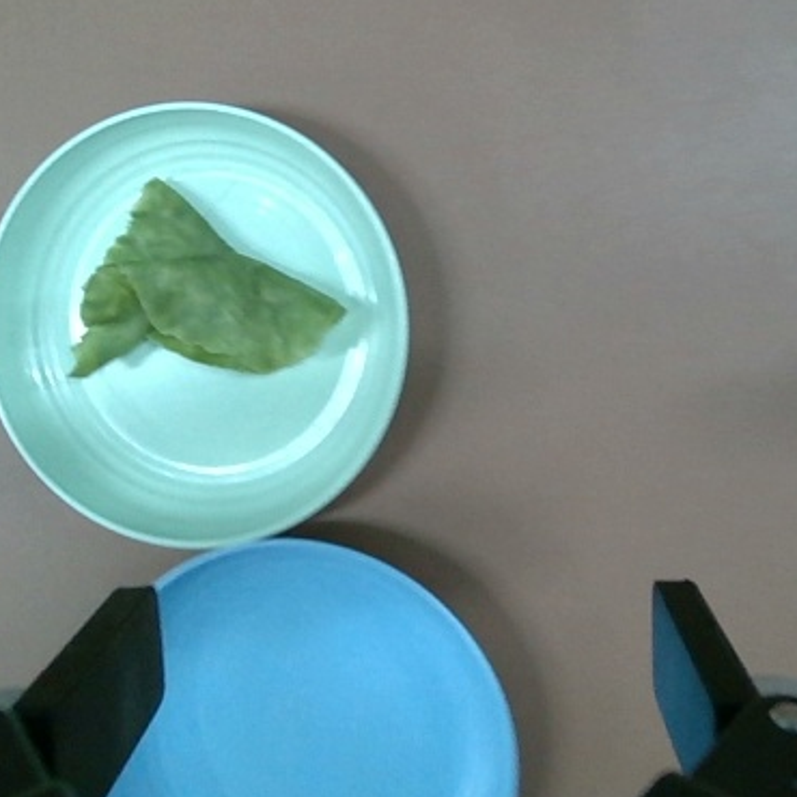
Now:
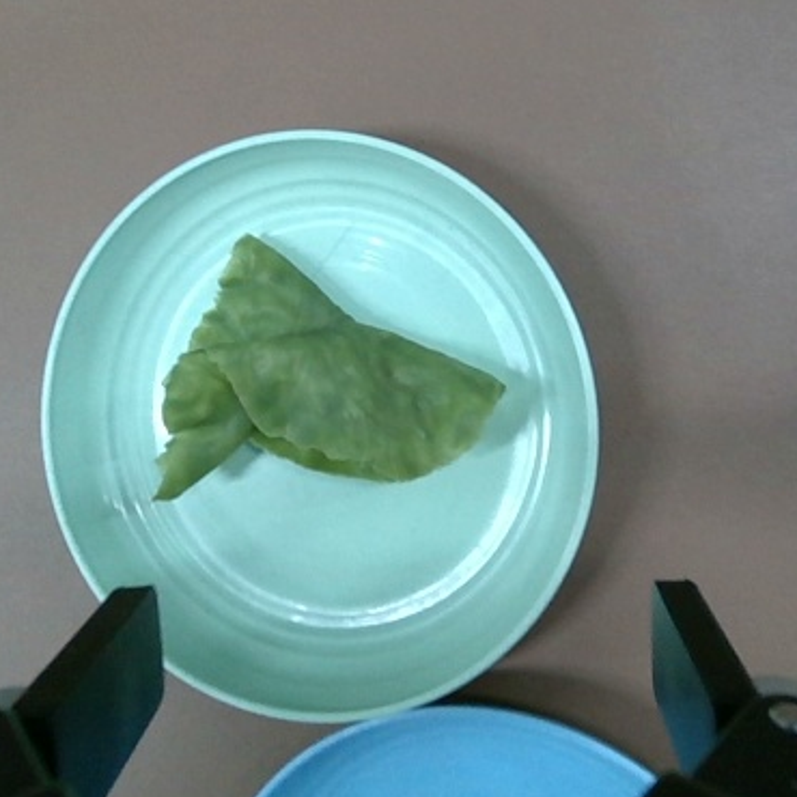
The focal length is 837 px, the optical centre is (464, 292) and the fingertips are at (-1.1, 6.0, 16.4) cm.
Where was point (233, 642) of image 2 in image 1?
[123, 490]
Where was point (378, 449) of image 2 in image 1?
[245, 348]
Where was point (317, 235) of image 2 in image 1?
[211, 183]
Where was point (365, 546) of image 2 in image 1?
[231, 422]
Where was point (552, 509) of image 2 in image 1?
[372, 401]
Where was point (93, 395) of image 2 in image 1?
[22, 295]
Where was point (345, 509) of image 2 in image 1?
[217, 392]
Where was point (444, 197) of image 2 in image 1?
[309, 163]
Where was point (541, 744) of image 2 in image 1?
[353, 570]
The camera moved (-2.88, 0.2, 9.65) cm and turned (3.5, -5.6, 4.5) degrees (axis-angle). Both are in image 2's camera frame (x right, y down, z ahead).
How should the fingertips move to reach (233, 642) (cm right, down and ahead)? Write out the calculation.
In image 1: (123, 490)
Lens distortion: small
Corrected for the turn = (123, 490) rotated by (-3.5, 5.6, -4.5) degrees = (228, 560)
Disparity in y = 560 − 642 = -82 px
Pixels from centre = 560 − 292 = 268 px
Depth = (focal length × move down − pixels from centre × move ahead) / disparity = (837 × 0.2 − 268 × 9.65) / (-82) = (167.4 − 2586.2) / (-82) = -2418.8 / (-82) = 29.5 cm
Right of the camera ≈ -8.2 cm
Down from the camera ≈ 12.5 cm
Offset = (right, down, depth) − fingertips = (-8.2, 12.5, 29.5) − (-1.1, 6.0, 16.4) = (-7.1, 6.5, 13.1) cm
Is that point where the fingertips would close? no
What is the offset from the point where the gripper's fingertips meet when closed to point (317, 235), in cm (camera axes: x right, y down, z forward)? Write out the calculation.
In image 1: (211, 183)
Lens distortion: small, but the parallax is too slight for a reliable depth
Estimated depth ≈ 29.7 cm
Right of the camera = (x − centre x) × depth / focal length = (317 − 464) × 29.7 / 837 = -5.2 cm
Down from the camera = (y − centre y) × depth / focal length = (235 − 292) × 29.7 / 837 = -2.0 cm
Offset = (right, down, depth) − fingertips = (-5.2, -2.0, 29.7) − (-1.1, 6.0, 16.4) = (-4.1, -8.0, 13.3) cm
Is that point where the fingertips would close? no
